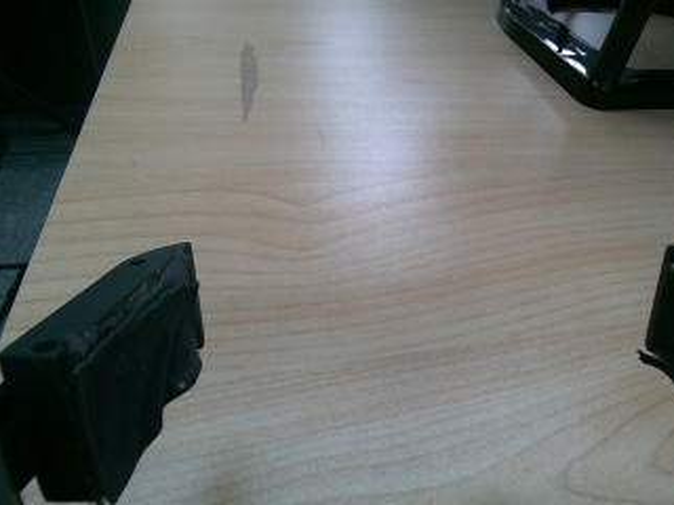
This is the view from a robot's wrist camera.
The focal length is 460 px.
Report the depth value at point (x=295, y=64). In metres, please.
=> 0.273 meters
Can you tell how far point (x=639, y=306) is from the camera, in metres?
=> 0.155 meters
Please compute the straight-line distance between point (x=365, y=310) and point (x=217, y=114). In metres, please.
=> 0.134 meters
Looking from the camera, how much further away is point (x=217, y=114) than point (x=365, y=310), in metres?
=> 0.078 meters
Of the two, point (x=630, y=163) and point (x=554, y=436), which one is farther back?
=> Point (x=630, y=163)
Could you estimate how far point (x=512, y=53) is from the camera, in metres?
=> 0.310 meters
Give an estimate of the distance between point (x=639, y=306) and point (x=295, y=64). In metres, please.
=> 0.220 meters
